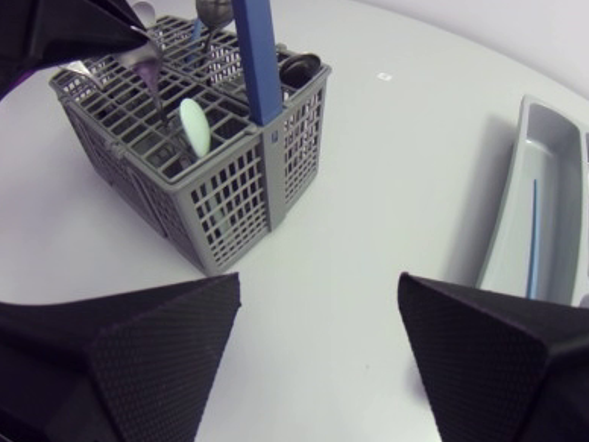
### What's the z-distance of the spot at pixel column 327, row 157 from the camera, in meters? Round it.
About 0.35 meters.

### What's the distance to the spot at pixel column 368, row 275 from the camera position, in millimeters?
About 271 millimeters.

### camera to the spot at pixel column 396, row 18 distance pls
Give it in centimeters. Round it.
About 57 centimeters.

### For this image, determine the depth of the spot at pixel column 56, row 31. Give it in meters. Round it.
About 0.08 meters.

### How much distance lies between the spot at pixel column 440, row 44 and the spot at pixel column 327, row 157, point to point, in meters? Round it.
About 0.37 meters.

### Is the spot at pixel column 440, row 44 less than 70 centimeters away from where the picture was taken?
Yes.

